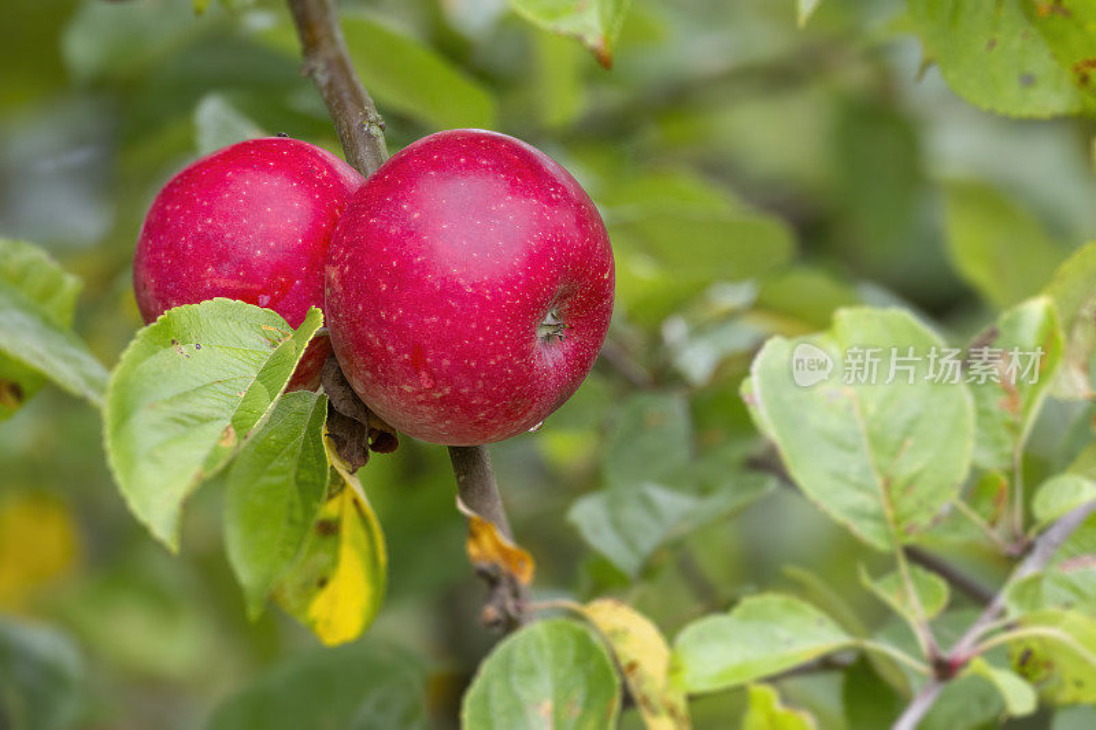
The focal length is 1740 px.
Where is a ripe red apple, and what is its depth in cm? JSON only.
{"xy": [467, 286], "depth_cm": 39.4}
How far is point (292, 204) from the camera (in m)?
0.416
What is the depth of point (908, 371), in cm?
45.5
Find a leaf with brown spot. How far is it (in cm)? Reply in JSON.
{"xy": [340, 564], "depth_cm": 46.9}
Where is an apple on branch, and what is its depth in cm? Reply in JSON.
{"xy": [245, 233], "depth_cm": 41.2}
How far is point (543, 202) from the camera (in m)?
0.405
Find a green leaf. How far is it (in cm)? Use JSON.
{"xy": [195, 400], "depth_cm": 37.4}
